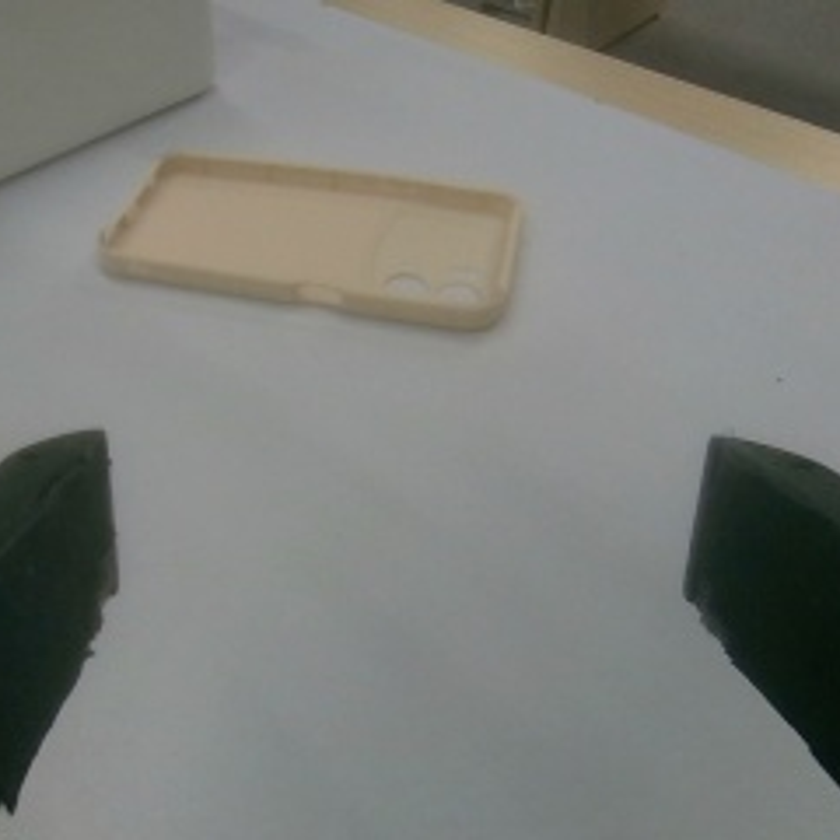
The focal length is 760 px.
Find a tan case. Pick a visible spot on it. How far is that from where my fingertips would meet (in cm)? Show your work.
Where the fingertips would meet: at (391, 478), depth ≈ 11.2 cm
Tan case: at (320, 239), depth ≈ 30.9 cm
Forward = object depth - fingertip depth = 30.9 - 11.2 = 19.7 cm
Right of the fingertips ≈ -1.3 cm
Down from the fingertips ≈ -8.3 cm
Straight-line distance = sqrt(forward^2 + right^2 + down^2) = sqrt(19.7^2 + (-1.3)^2 + (-8.3)^2) = 21.4 cm
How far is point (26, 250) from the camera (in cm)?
31.1
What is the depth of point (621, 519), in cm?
21.9
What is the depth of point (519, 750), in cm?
18.0
